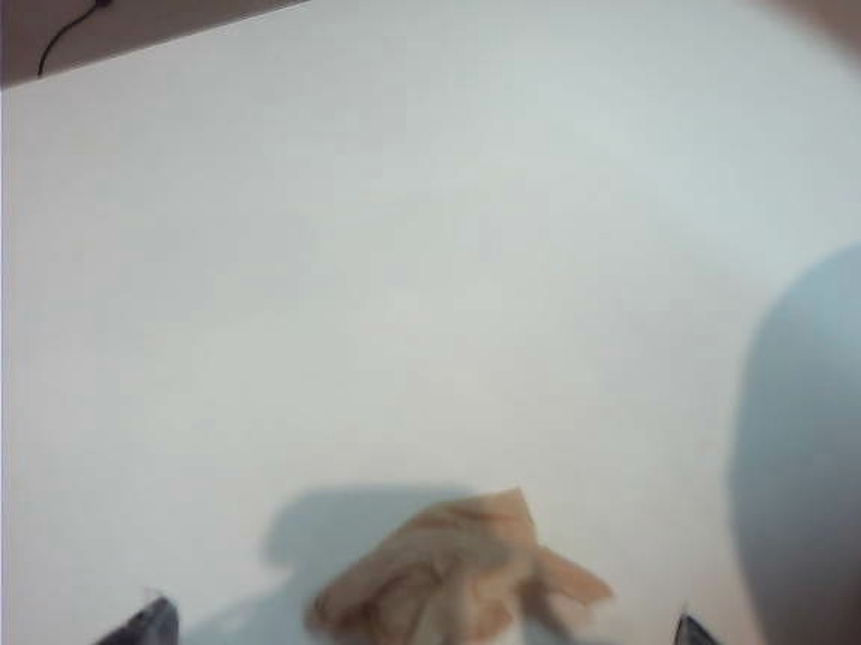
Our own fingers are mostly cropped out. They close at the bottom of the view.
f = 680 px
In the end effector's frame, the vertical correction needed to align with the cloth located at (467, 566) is 9.4 centimeters down.
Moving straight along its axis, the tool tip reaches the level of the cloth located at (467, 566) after 9.2 centimeters.
